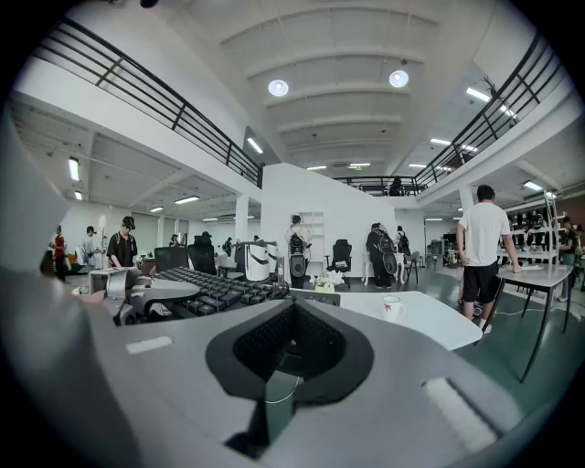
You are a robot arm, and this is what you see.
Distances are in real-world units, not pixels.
Straight-line distance, point (193, 225) to point (286, 251): 4.8 metres.
Straight-line distance, point (325, 218) to point (278, 147): 4.0 metres.
Straight-line distance, point (403, 212) to point (301, 188): 3.8 metres.
